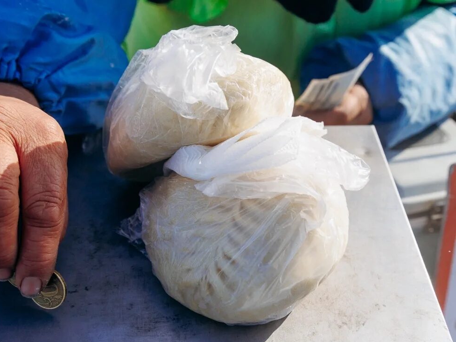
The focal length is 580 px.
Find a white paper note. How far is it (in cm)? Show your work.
Location: (329, 89)
Edges: (295, 111), (372, 59)
Apparent size = sqrt((372 - 295)^2 + (111 - 59)^2) = 93 px
Physical size ≈ 8.2 cm
Distance = focal length * physical size / apparent size = 580 * 8.2 / 93 = 51.1 cm
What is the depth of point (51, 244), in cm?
32.6
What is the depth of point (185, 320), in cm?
34.2
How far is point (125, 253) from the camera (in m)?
0.381
